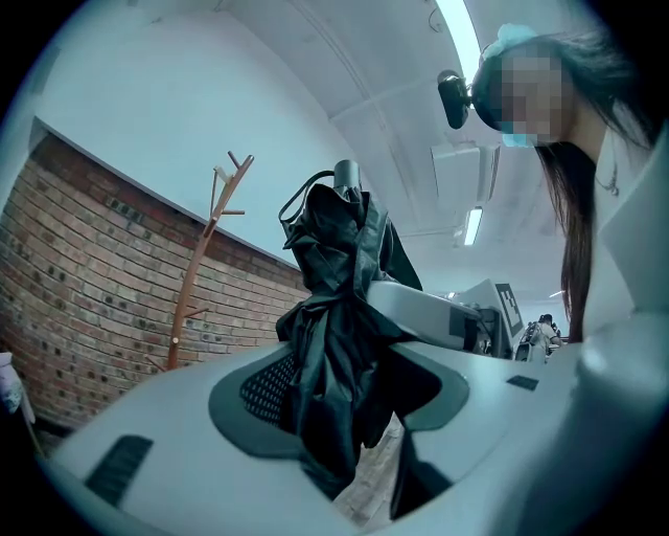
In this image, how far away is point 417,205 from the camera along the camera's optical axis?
241.1 centimetres

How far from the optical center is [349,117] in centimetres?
136.7

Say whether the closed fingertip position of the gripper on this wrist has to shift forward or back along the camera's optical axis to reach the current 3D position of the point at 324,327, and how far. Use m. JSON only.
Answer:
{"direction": "back", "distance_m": 0.032}

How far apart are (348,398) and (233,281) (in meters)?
1.00

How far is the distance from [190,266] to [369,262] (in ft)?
1.95

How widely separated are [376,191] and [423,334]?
267.0 cm

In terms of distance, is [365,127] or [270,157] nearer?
[270,157]

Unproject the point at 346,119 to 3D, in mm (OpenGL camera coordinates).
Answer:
(121, 1618, -1391)

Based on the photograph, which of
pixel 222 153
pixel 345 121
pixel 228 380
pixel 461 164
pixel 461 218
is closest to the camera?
pixel 228 380

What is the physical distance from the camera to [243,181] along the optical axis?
764 mm

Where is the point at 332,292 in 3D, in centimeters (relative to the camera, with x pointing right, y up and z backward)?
(-0.1, -1.5, -8.8)

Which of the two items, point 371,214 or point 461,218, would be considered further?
point 461,218

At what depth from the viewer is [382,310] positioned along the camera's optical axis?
8.4cm

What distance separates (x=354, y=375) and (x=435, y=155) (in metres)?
2.03

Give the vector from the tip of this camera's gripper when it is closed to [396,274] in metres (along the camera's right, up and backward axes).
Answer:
(0.039, 0.046, -0.006)

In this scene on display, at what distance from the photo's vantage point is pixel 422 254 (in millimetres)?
3417

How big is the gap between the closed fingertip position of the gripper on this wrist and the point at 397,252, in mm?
75

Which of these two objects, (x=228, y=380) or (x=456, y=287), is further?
(x=456, y=287)

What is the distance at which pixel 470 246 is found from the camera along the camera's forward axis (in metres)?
2.83

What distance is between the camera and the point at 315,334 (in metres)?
0.08

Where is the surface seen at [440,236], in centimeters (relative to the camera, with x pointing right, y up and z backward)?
(202.7, 56.3, -270.4)

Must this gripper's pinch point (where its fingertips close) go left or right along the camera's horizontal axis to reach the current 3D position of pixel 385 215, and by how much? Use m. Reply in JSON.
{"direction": "right", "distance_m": 0.027}

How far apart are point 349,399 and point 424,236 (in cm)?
334.4

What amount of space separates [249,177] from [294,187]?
355mm

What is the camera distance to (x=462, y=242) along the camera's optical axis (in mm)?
2681

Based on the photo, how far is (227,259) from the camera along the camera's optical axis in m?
0.82

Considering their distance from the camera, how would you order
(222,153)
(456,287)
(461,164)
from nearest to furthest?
1. (222,153)
2. (461,164)
3. (456,287)
